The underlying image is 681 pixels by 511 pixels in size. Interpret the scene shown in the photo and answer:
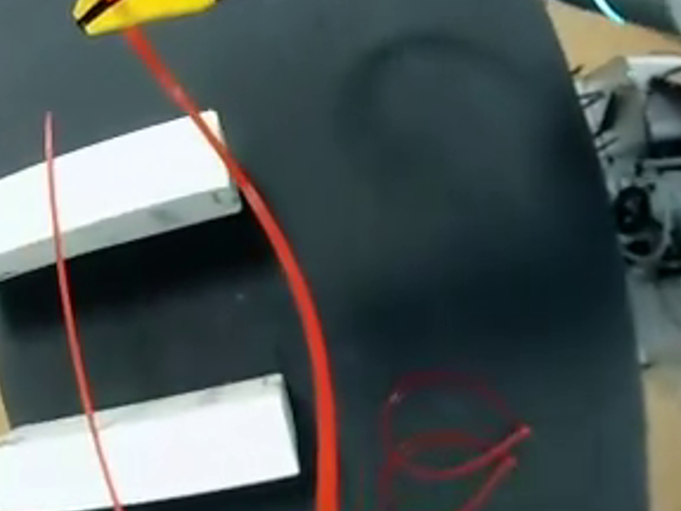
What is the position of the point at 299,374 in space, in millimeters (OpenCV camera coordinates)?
(-39, 111, 458)

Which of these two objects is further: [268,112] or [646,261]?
[646,261]

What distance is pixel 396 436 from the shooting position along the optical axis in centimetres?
46.2

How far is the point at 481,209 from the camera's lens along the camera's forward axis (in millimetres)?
493

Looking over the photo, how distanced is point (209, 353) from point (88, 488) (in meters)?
0.171

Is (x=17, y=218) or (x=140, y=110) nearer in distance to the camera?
(x=17, y=218)

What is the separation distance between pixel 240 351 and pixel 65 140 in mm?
285

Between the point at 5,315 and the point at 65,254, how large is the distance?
10.6cm

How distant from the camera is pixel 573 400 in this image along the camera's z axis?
19.08 inches

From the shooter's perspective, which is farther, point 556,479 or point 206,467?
point 556,479

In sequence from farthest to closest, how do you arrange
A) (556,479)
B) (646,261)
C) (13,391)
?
1. (646,261)
2. (556,479)
3. (13,391)

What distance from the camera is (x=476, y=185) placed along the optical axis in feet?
1.623

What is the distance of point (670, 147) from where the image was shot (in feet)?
3.518

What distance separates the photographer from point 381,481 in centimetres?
45.6

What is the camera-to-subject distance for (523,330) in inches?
19.12

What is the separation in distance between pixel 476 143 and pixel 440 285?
0.154 metres

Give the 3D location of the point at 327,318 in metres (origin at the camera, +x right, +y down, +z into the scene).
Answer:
(-0.012, 0.058, 0.466)

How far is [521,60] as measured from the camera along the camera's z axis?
1.696ft

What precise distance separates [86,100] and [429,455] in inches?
19.97

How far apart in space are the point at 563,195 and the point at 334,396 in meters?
0.323

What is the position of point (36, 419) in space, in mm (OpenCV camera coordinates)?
(-310, 158, 422)

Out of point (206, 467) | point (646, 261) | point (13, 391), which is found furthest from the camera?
point (646, 261)

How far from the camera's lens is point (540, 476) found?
473mm
